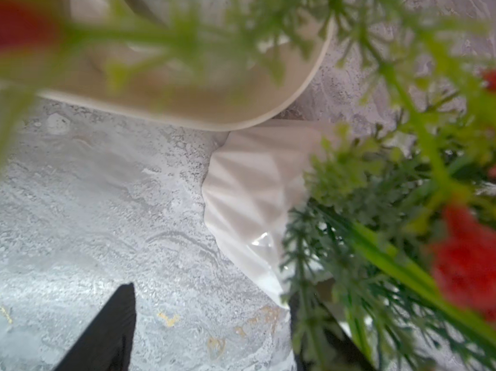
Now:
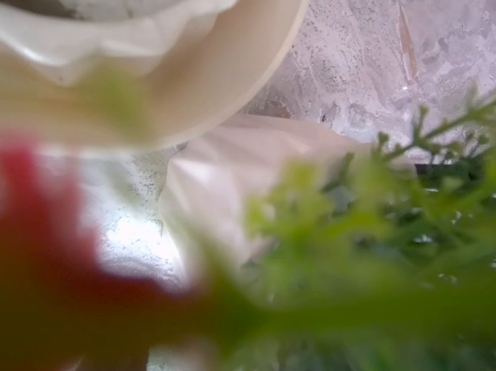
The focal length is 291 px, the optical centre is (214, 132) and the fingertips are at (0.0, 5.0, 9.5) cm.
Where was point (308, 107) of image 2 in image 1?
[319, 116]
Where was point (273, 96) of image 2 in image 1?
[292, 106]
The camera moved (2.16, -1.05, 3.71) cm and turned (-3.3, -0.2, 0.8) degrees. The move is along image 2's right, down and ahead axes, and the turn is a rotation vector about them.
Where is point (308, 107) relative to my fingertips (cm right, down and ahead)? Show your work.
Match in image 1: (319, 116)
Lens distortion: small, but non-square pixels can throw off triangulation
Estimated depth ≈ 17.8 cm
Right of the camera = (x - centre x) × depth / focal length = (308 - 214) × 17.8 / 291 = 5.7 cm
Down from the camera = (y - centre y) × depth / focal length = (107 - 132) × 17.8 / 291 = -1.5 cm
Offset = (right, down, depth) - fingertips = (5.7, -1.5, 17.8) - (0.0, 5.0, 9.5) = (5.7, -6.5, 8.3) cm
Between the fingers? no
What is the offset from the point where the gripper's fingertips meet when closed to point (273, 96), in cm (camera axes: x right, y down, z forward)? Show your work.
Match in image 1: (292, 106)
Lens distortion: small
With the camera's turn undone = (292, 106) rotated by (3.3, 0.2, -0.8) degrees = (293, 88)
Parallax in x = 293 - 273 = 20 px
Pixels from centre = 293 - 214 = 79 px
Depth = (focal length × move right - pixels from centre × move ahead) / parallax = (291 × 2.16 - 79 × 3.71) / 20 = (628.56 - 293.09) / 20 = 335.47 / 20 = 16.8 cm
Right of the camera ≈ 3.4 cm
Down from the camera ≈ -1.9 cm
Offset = (right, down, depth) - fingertips = (3.4, -1.9, 16.8) - (0.0, 5.0, 9.5) = (3.4, -6.9, 7.3) cm
Between the fingers? no
